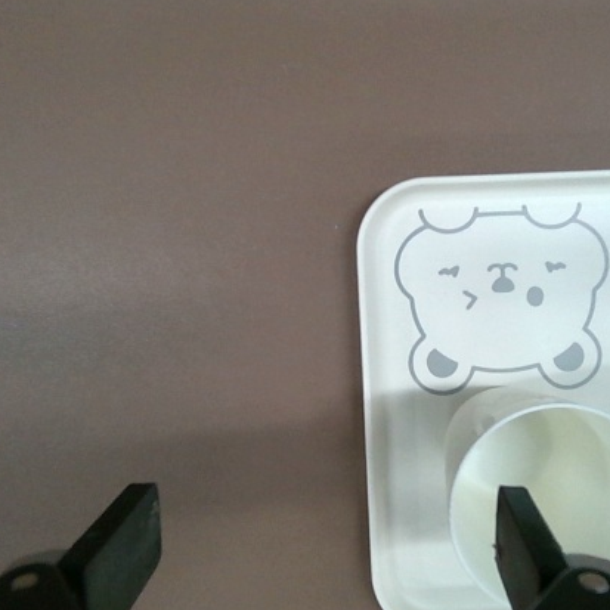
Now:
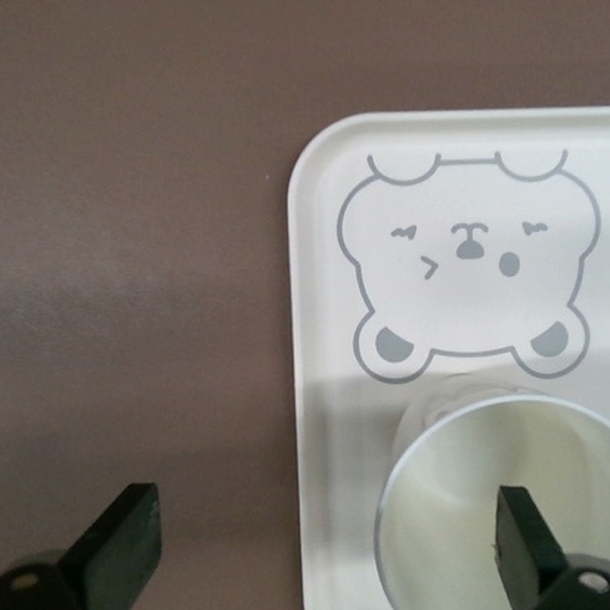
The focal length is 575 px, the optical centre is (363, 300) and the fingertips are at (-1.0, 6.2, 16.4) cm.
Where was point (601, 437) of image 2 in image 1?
out of view
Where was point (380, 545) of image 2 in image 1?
[432, 529]
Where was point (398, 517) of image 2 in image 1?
[451, 502]
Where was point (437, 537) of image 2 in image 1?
[482, 521]
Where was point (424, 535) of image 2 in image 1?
[471, 520]
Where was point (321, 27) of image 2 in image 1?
[381, 106]
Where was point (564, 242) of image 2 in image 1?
[580, 278]
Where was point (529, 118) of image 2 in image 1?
[551, 180]
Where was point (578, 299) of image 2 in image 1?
[591, 323]
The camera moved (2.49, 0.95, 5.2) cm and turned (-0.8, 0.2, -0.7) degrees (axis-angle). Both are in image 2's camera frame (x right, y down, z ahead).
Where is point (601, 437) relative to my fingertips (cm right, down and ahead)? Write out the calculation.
Same point in image 1: out of view, so can't triangulate
Depth by eye: about 19.2 cm
Right of the camera = (x - centre x) * depth / focal length = (601 - 363) * 19.2 / 575 = 7.9 cm
Down from the camera = (y - centre y) * depth / focal length = (437 - 300) * 19.2 / 575 = 4.6 cm
Offset = (right, down, depth) - fingertips = (7.9, 4.6, 19.2) - (-1.0, 6.2, 16.4) = (8.9, -1.6, 2.8) cm
Between the fingers? no
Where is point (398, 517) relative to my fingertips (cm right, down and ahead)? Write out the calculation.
Same point in image 1: (451, 502)
Lens distortion: small
With the camera's turn undone = (451, 502) rotated by (0.8, -0.2, 0.7) degrees = (446, 494)
Disparity in x = 446 - 398 = 48 px
Pixels from centre = 446 - 363 = 83 px
Depth = (focal length * move right - pixels from centre * move ahead) / disparity = (575 * 2.49 - 83 * 5.2) / 48 = (1431.75 - 431.6) / 48 = 1000.15 / 48 = 20.8 cm
Right of the camera = (x - centre x) * depth / focal length = (398 - 363) * 20.8 / 575 = 1.3 cm
Down from the camera = (y - centre y) * depth / focal length = (517 - 300) * 20.8 / 575 = 7.8 cm
Offset = (right, down, depth) - fingertips = (1.3, 7.8, 20.8) - (-1.0, 6.2, 16.4) = (2.3, 1.6, 4.4) cm
Between the fingers? no
